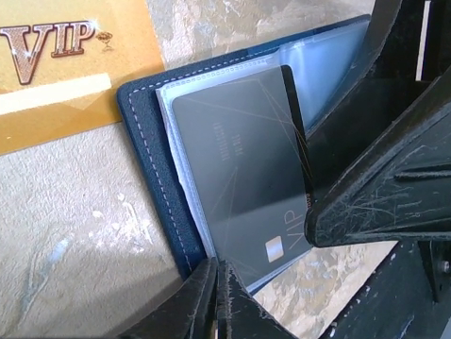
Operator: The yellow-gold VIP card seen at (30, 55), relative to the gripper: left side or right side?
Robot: left
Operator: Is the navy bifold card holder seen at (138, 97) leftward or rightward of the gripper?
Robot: left
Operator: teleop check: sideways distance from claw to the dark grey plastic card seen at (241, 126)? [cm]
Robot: right by 1 centimeter
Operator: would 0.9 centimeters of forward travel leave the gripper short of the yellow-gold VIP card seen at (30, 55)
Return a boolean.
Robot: true
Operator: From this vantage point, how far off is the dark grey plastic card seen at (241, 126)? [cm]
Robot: 14 centimeters
